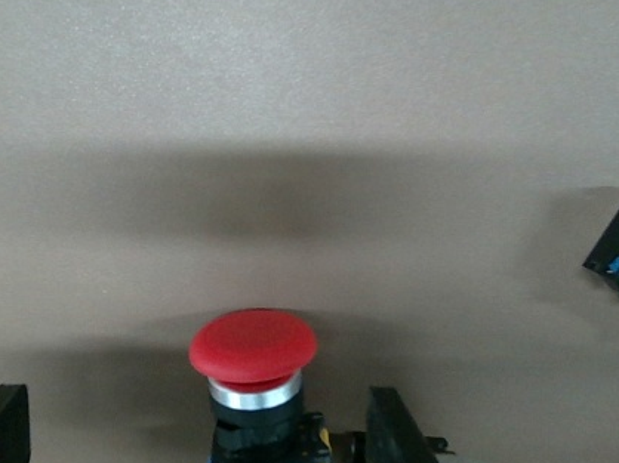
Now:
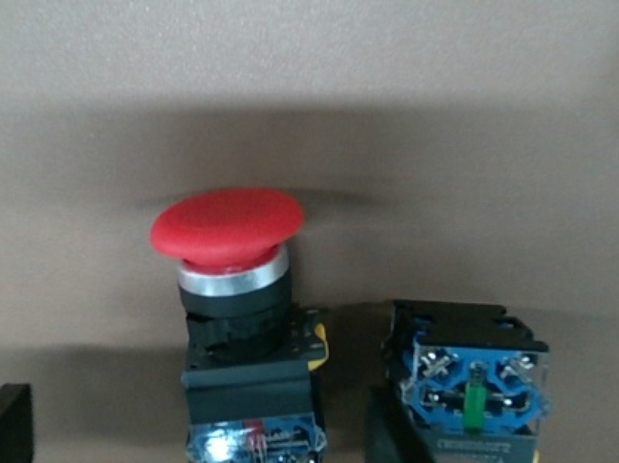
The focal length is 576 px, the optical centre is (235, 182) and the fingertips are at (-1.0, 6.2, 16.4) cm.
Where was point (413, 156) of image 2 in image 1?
[385, 297]
